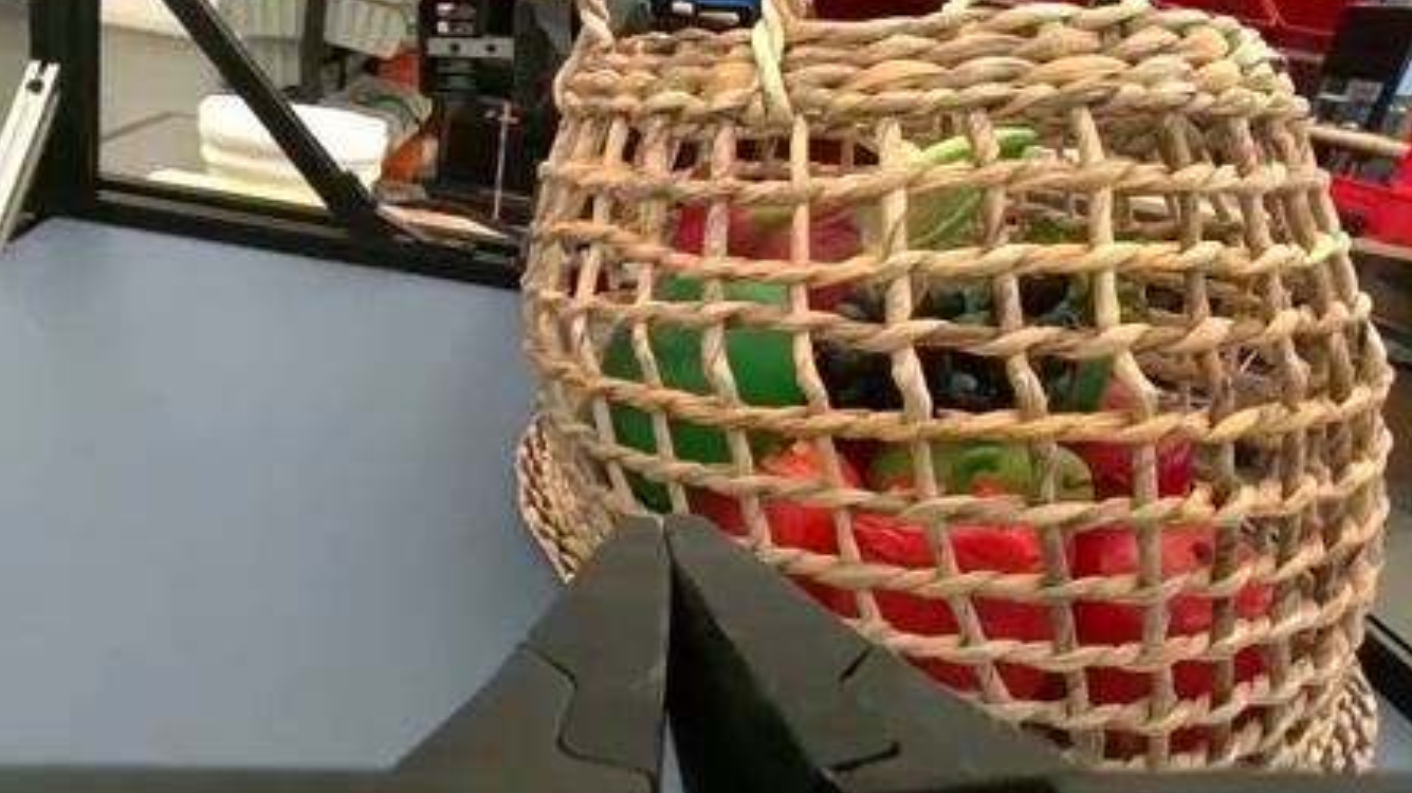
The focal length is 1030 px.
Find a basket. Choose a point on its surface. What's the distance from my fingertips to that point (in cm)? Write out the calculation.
Where the fingertips would meet: pixel (654, 553), depth ≈ 10.9 cm
Basket: pixel (950, 331), depth ≈ 26.1 cm
Forward = object depth − fingertip depth = 26.1 − 10.9 = 15.2 cm
Right of the fingertips ≈ 9.1 cm
Down from the fingertips ≈ -3.1 cm
Straight-line distance = √(forward² + right² + down²) = √(15.2² + 9.1² + (-3.1)²) = 18.0 cm
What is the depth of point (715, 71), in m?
0.302
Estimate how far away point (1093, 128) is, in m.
0.264
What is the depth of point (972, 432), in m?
0.260
